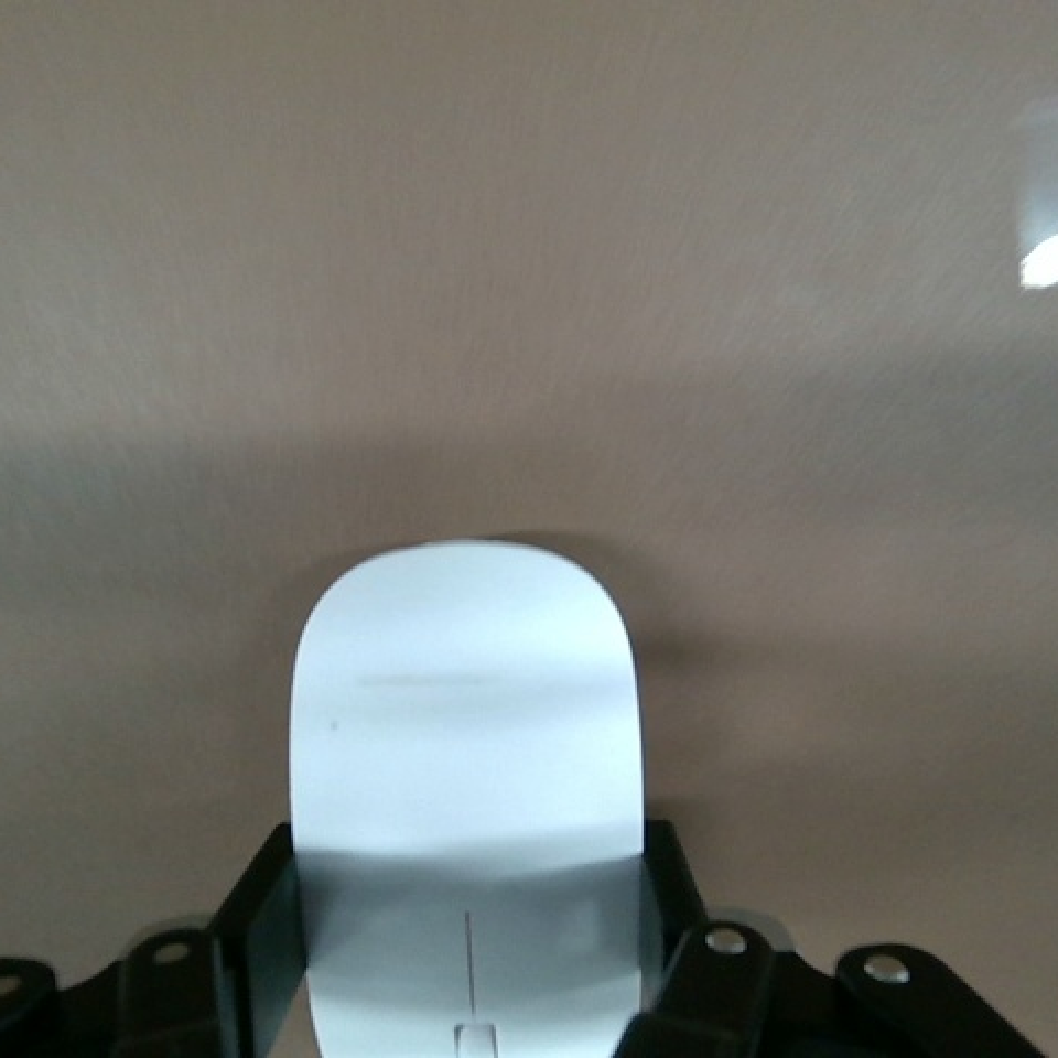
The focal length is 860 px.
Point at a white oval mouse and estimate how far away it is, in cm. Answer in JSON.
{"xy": [466, 770], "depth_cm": 14.6}
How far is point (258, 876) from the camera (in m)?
0.14
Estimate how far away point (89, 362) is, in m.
0.15
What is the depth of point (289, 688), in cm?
15.7
